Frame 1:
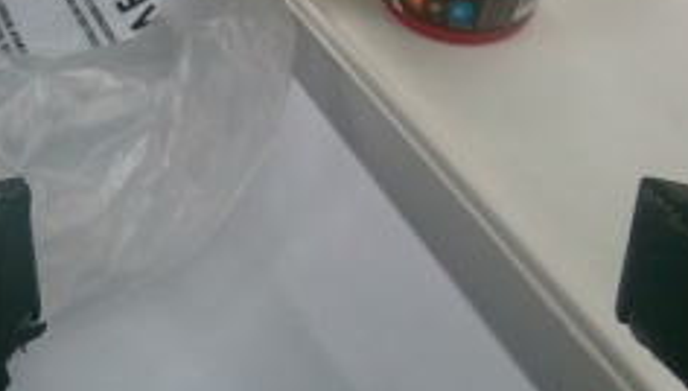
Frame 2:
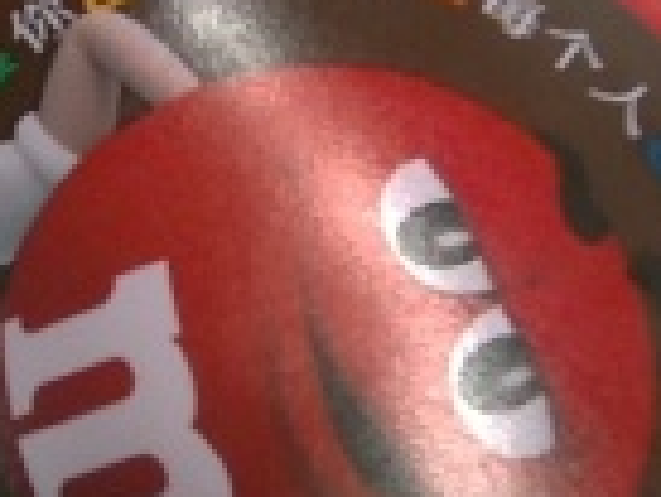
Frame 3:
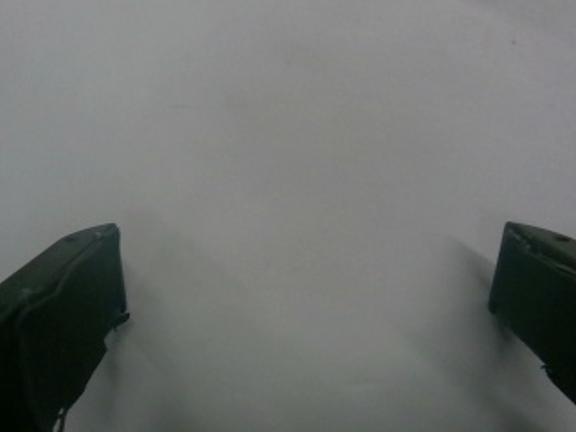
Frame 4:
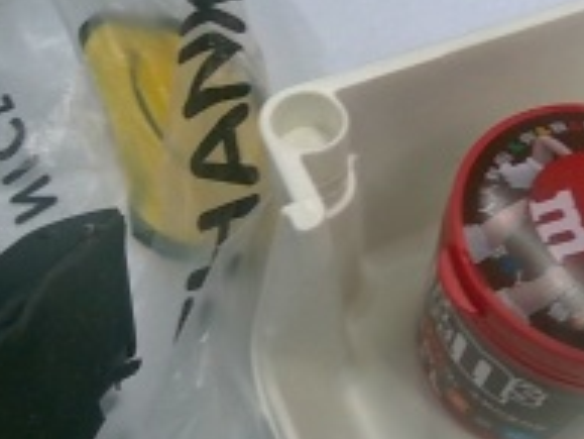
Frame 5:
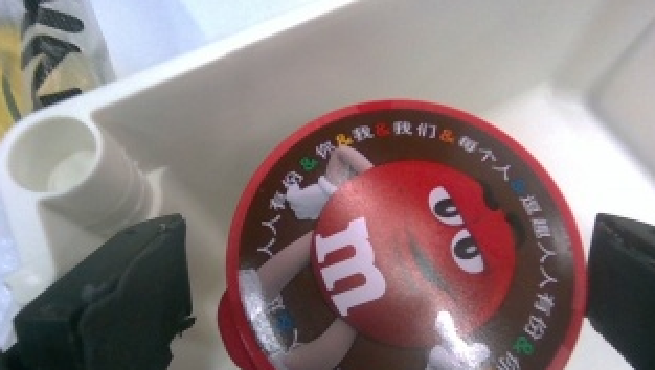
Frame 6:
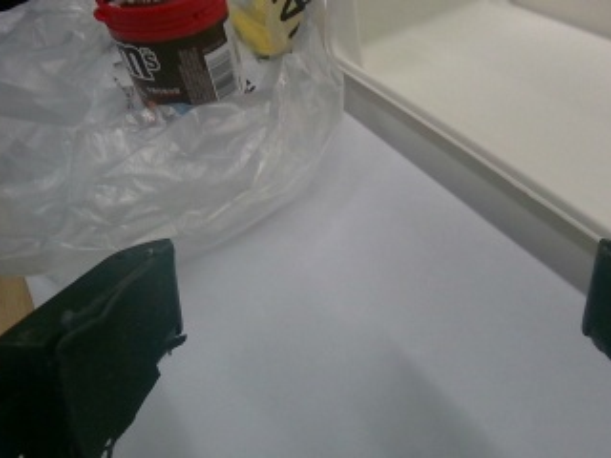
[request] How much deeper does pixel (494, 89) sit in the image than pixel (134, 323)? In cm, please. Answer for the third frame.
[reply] ~2 centimeters
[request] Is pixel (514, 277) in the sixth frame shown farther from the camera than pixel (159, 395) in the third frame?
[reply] yes
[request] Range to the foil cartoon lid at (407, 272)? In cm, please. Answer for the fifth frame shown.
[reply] ~8 centimeters
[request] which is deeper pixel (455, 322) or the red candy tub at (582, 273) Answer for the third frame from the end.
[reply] pixel (455, 322)
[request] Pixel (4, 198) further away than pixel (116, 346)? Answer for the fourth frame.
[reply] yes
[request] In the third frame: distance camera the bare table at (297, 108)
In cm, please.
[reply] ~12 centimeters
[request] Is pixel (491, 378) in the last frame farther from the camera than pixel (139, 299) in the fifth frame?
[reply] yes
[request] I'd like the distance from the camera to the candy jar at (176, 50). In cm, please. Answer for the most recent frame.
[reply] ~22 centimeters
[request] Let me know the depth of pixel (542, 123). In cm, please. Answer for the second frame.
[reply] ~6 centimeters
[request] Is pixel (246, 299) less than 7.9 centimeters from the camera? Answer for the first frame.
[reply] no
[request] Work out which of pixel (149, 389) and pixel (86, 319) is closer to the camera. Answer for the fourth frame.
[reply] pixel (86, 319)
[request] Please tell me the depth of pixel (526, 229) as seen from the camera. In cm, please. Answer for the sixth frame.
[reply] ~18 centimeters
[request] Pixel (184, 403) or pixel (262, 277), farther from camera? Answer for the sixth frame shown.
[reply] pixel (262, 277)
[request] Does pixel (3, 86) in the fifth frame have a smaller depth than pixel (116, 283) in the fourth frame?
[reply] no
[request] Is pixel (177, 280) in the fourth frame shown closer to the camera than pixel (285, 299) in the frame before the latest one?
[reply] no
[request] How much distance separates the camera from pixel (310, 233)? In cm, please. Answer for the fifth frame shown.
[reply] ~8 centimeters
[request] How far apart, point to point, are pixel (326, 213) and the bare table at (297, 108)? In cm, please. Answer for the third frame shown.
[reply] ~4 centimeters
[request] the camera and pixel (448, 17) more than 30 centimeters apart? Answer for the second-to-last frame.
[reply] no
